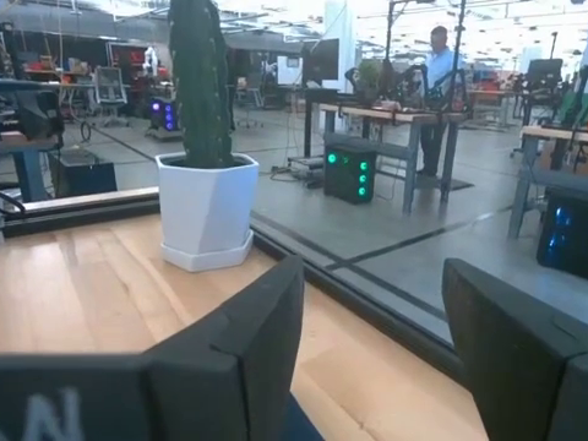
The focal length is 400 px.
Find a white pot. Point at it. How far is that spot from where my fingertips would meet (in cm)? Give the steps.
Where the fingertips would meet: at (373, 287), depth ≈ 10.9 cm
White pot: at (207, 196), depth ≈ 50.1 cm
Ahead = object depth - fingertip depth = 50.1 - 10.9 = 39.2 cm
Right of the fingertips ≈ -17.0 cm
Down from the fingertips ≈ -4.7 cm
Straight-line distance = √(ahead² + right² + down²) = √(39.2² + (-17.0)² + (-4.7)²) = 43.0 cm
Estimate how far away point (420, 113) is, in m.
3.251
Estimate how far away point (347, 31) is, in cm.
373.9
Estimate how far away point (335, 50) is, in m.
3.492
